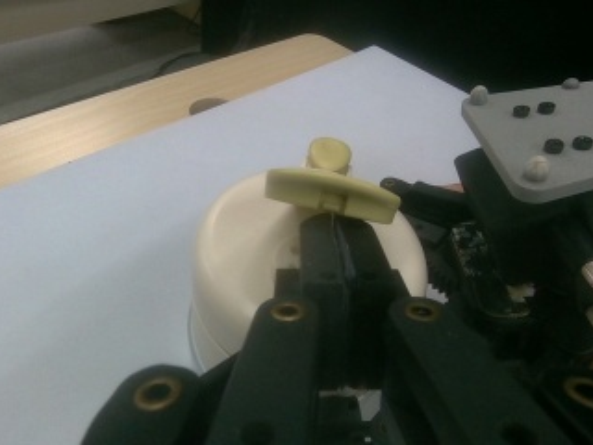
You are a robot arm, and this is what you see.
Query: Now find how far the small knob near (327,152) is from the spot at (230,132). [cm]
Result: 20.8cm
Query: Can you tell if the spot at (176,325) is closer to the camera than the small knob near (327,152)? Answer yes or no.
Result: no
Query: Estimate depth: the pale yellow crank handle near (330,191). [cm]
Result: 9.8cm
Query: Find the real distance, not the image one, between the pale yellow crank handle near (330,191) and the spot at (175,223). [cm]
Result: 20.0cm
